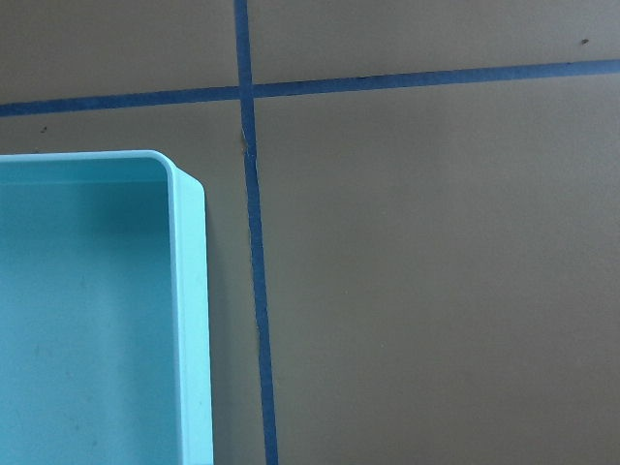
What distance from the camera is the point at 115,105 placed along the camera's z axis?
35.1 cm

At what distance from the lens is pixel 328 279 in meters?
0.356

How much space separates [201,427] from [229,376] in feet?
0.182

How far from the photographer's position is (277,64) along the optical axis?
0.348 m

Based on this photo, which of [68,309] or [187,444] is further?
[68,309]

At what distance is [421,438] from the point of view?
36.1cm

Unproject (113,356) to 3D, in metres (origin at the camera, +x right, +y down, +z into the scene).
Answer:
(-0.157, 0.100, 0.357)

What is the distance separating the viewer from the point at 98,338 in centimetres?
35.6

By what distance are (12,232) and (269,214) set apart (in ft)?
0.672

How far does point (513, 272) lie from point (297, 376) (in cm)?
19.0

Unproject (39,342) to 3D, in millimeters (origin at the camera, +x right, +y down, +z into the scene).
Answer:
(-218, 89, 357)

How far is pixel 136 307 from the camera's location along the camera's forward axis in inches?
13.97

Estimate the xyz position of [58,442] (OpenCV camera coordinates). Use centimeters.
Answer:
(-20.4, 17.1, 36.1)

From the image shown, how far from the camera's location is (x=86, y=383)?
1.175 feet

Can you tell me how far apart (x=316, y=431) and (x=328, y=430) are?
1.0 cm

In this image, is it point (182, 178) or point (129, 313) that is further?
point (129, 313)

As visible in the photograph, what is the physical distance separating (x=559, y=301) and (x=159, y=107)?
350 mm

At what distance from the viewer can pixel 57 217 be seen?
0.353 meters

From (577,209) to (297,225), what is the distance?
219 mm

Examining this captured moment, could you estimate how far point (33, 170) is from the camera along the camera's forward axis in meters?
0.303

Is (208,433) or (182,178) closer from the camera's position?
(182,178)
